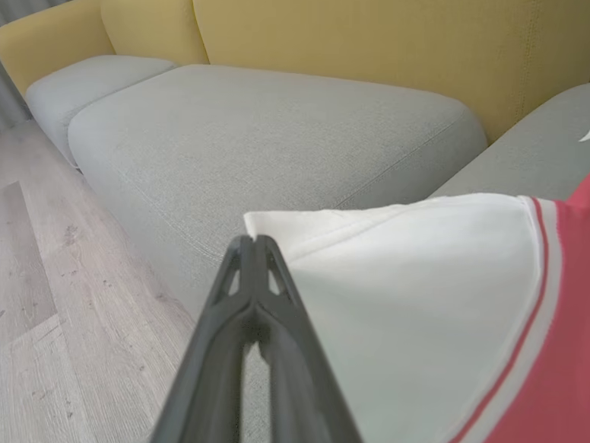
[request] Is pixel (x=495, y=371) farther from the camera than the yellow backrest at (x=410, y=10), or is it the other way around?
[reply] yellow backrest at (x=410, y=10)
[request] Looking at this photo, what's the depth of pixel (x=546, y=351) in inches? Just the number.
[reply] 6.7
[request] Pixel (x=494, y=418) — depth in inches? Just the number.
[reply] 6.1
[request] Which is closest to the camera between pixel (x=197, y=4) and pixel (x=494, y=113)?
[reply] pixel (x=494, y=113)
